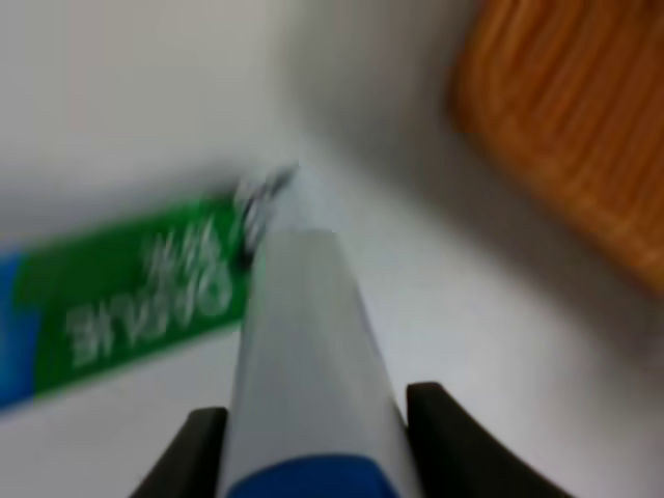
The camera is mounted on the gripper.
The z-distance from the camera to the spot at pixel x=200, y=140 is 24 centimetres.
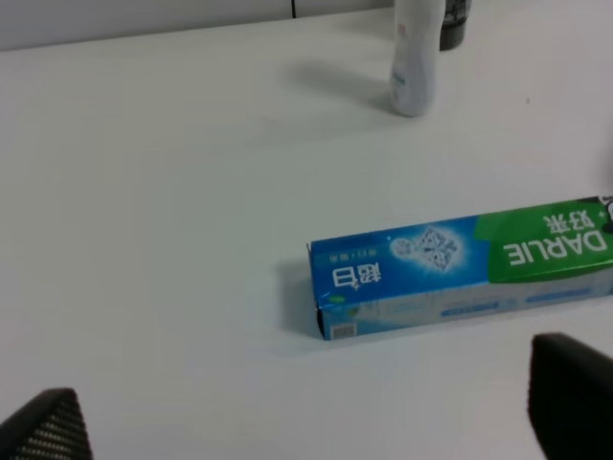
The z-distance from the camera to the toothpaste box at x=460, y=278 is 37 centimetres.
